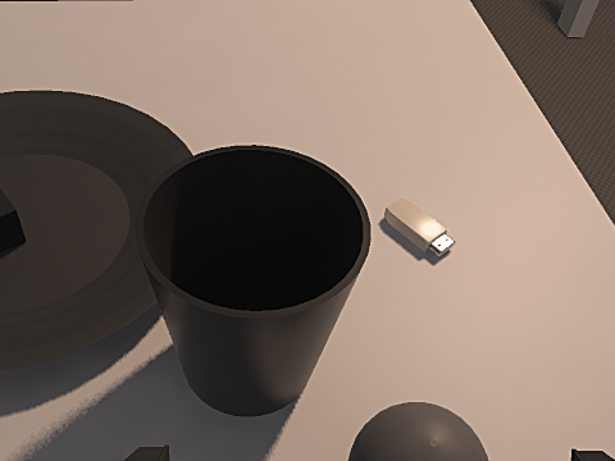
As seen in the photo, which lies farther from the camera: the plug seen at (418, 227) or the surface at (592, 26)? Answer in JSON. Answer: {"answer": "surface at (592, 26)"}
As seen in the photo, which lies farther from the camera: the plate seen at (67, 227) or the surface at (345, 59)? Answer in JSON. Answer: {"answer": "surface at (345, 59)"}
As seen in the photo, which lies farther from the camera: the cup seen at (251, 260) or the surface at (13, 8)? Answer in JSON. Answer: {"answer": "surface at (13, 8)"}
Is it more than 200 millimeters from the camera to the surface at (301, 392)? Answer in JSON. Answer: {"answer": true}
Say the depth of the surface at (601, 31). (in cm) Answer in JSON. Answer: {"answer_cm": 189.5}
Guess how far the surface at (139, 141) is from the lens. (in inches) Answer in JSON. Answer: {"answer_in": 16.3}
